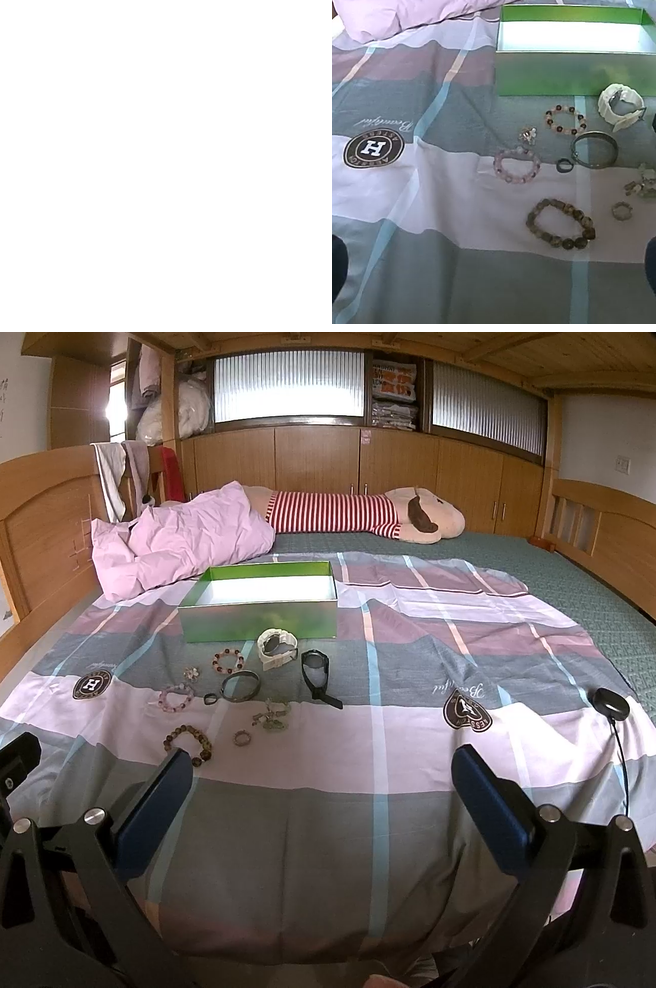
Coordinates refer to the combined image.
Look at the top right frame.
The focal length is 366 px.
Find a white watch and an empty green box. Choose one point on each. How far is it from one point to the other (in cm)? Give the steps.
White watch: at (621, 104), depth: about 50.6 cm
Empty green box: at (587, 56), depth: about 48.2 cm
Difference in the image plane: about 8.4 cm
Depth difference = 50.6 - 48.2 = 2.4 cm
Total distance = sqrt(difference in the image plane^2 + depth difference^2) = sqrt(8.4^2 + 2.4^2) = 8.7 cm
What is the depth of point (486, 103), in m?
0.517
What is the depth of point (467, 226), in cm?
35.2
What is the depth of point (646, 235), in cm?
33.1
